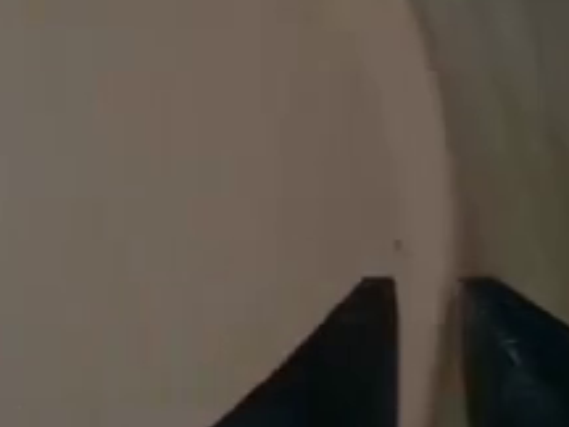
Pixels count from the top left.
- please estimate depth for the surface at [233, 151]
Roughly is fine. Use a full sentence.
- Measured from the camera, the surface at [233, 151] is 6 in away.
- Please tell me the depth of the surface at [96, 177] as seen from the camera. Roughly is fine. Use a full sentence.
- The range from the camera to the surface at [96, 177] is 7 in.
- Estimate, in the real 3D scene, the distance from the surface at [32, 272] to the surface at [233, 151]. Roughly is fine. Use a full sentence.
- The distance separating the surface at [32, 272] and the surface at [233, 151] is roughly 2 in.
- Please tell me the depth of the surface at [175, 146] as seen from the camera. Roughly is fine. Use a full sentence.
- From where the picture was taken, the surface at [175, 146] is about 6 in away.
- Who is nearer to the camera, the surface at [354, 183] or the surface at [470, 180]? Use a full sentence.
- Looking at the surface at [354, 183] and the surface at [470, 180], the camera sits closer to the surface at [354, 183].
